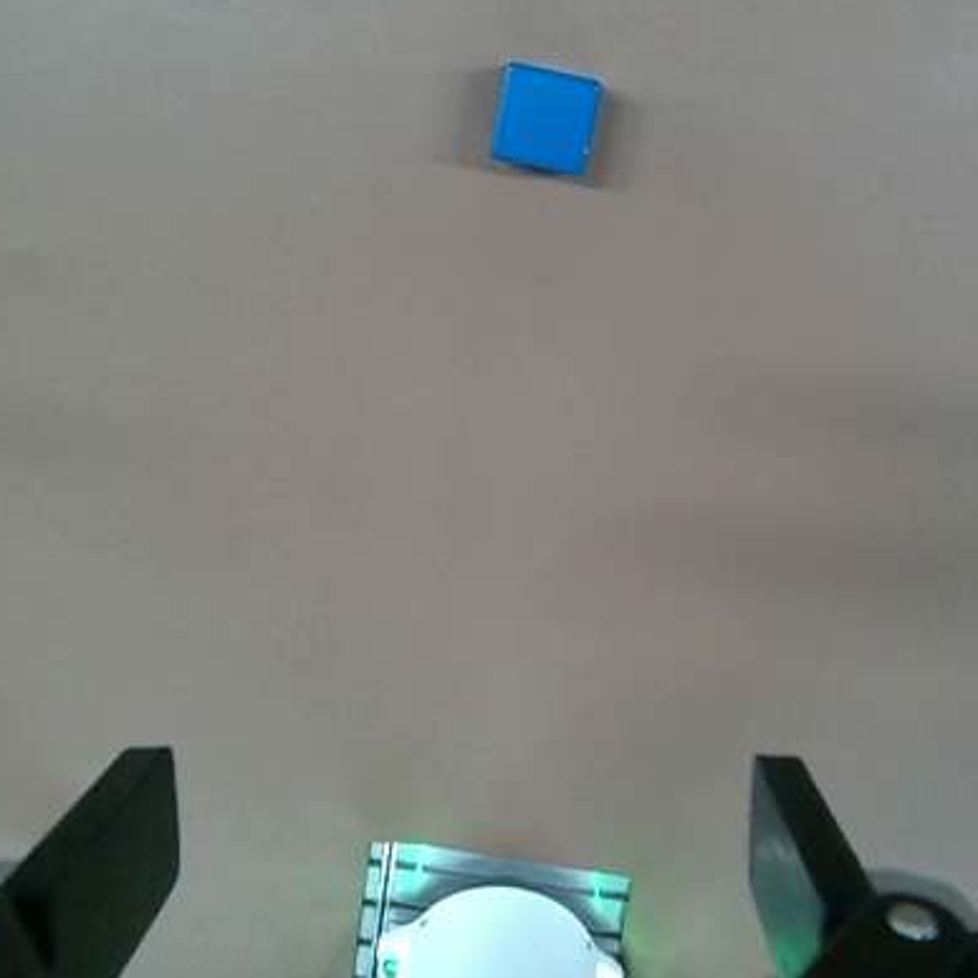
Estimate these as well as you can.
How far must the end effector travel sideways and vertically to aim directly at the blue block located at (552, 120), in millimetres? Right by 21 millimeters, up by 175 millimeters.
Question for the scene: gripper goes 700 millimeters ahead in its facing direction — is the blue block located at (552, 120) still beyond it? No.
